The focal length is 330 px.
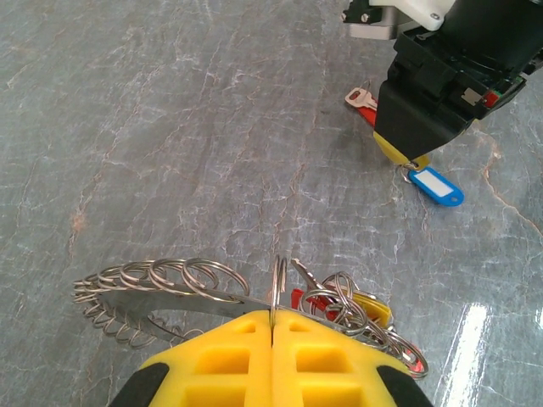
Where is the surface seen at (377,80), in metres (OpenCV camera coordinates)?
(0.113, -0.127, 0.340)

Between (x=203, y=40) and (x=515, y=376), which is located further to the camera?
(x=203, y=40)

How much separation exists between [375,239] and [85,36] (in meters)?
0.401

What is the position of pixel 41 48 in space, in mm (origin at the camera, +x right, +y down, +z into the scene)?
(-264, -182, 385)

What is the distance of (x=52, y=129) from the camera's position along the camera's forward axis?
321 millimetres

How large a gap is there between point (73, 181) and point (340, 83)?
0.270 m

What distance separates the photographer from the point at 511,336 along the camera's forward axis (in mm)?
216

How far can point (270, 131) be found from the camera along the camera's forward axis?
31.0 centimetres

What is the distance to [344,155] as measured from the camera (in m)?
0.294

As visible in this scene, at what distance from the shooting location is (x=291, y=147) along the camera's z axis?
0.300m

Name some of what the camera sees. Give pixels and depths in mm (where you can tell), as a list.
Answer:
- blue-tagged key [433,185]: 265 mm
- table [170,127]: 317 mm
- keyring [161,284]

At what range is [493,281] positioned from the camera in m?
0.234

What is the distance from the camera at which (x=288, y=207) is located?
0.270 metres

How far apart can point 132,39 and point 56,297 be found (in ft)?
0.984

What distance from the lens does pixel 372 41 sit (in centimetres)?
37.2

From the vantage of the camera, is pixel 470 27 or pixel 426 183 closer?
pixel 470 27

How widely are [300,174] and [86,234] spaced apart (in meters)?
0.180

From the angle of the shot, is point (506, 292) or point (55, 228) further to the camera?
point (55, 228)
